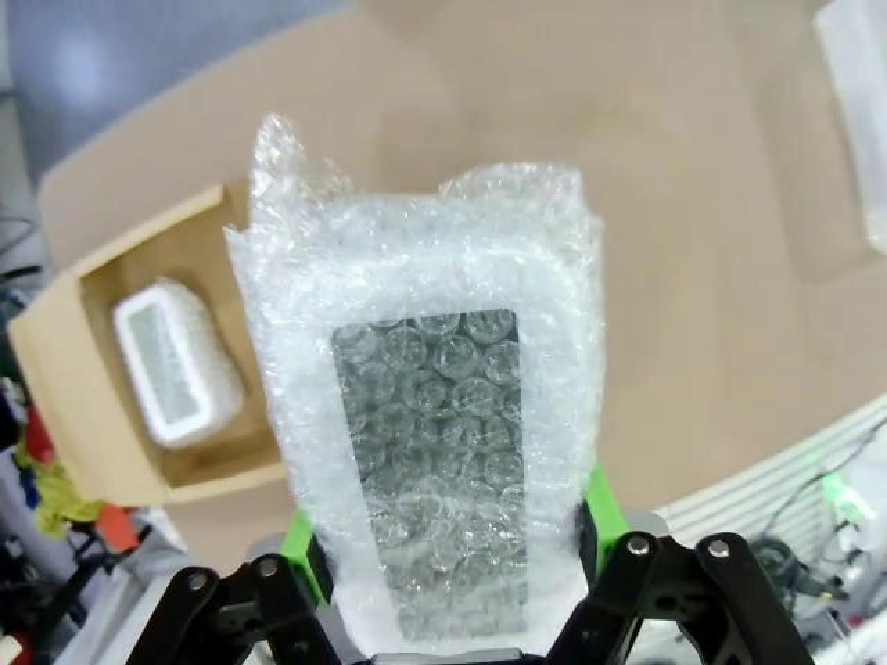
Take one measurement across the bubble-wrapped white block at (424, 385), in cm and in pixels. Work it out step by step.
Physical span ≈ 7.7 cm
Opposite edges: (265, 385), (602, 385)
Span in the image = 602 − 265 = 337 px
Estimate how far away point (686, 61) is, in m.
0.403
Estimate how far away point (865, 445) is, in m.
0.654
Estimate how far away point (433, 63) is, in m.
0.407
